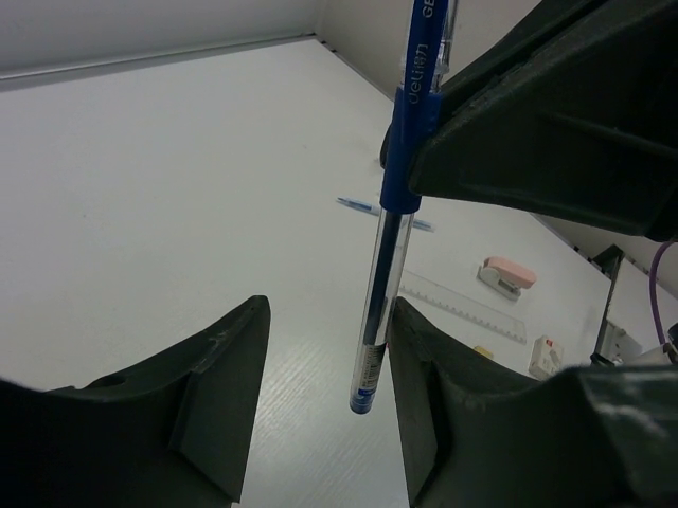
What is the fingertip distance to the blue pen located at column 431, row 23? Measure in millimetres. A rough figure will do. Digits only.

96

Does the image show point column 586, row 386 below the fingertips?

yes

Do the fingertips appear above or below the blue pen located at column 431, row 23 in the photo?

below

